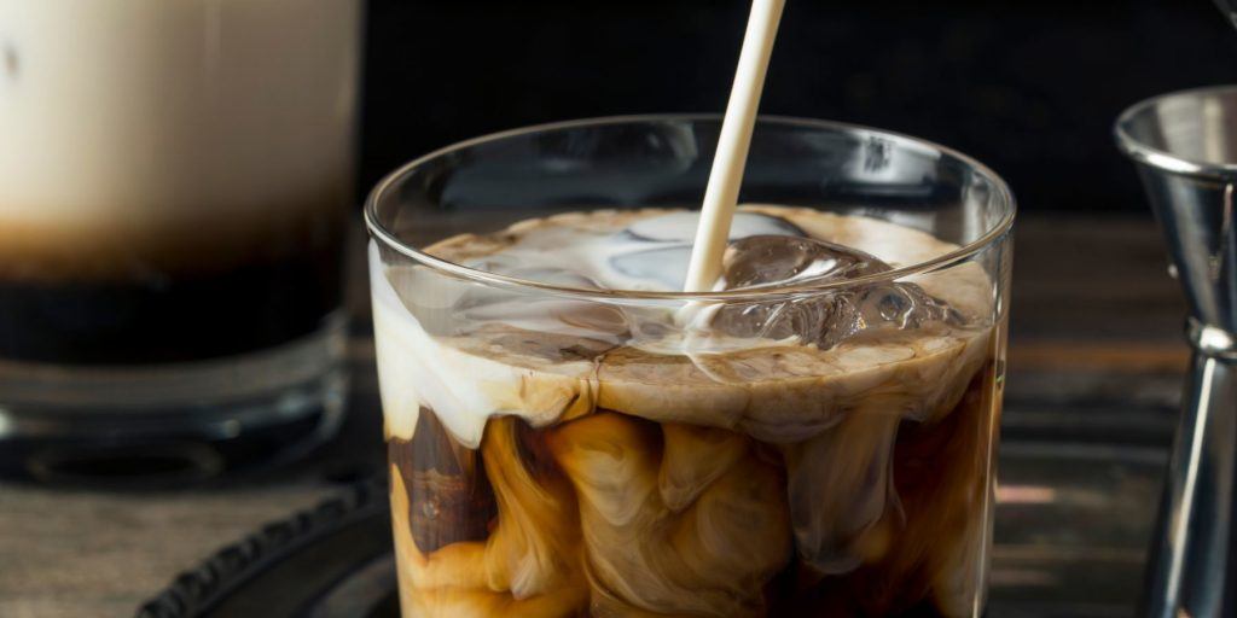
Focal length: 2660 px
Please estimate the real-world length of the glass rim seen at 685,297, taking its longest visible dimension. I need it in centimetres. Leave out the unit. -> 8.4
The ice cube seen at 818,307 — depth, in centimetres? Leave out the unit. -> 33.3
Tell me how far into the scene the glass rim seen at 685,297 sits, measured from the camera. I need it in centimetres. Leave out the unit. -> 32.4
